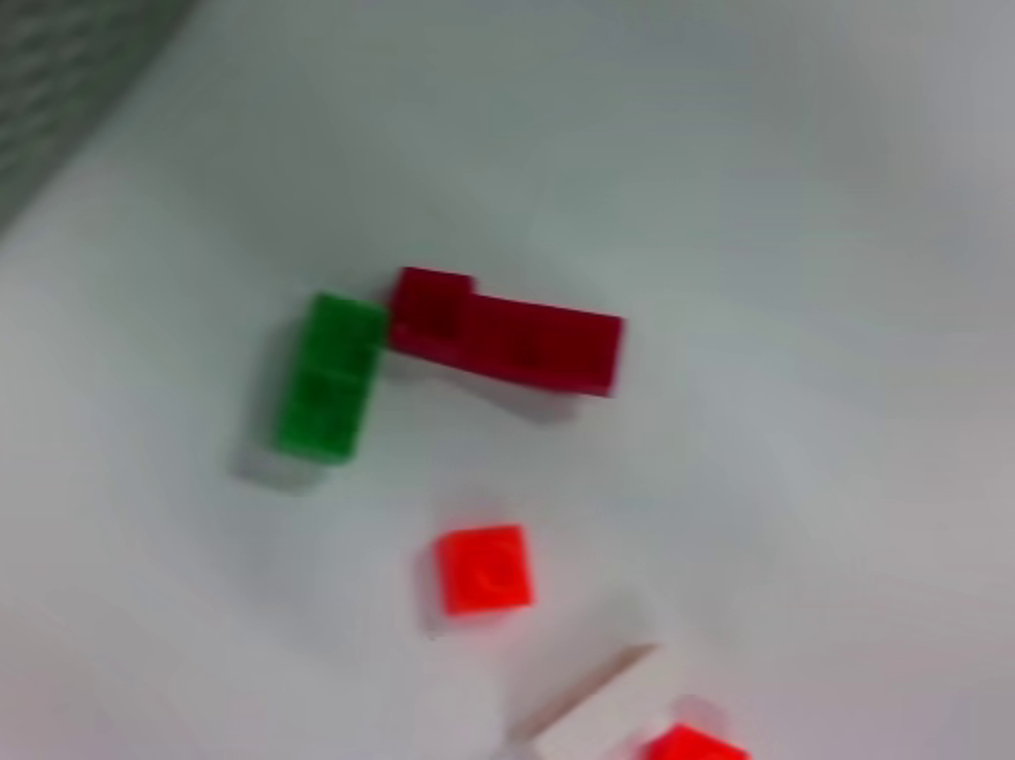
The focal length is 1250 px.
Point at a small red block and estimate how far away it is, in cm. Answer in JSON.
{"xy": [483, 563], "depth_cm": 24.2}
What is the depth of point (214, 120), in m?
0.270
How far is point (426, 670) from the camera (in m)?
0.241
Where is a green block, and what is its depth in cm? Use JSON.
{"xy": [337, 364], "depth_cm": 24.8}
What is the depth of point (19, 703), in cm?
22.7
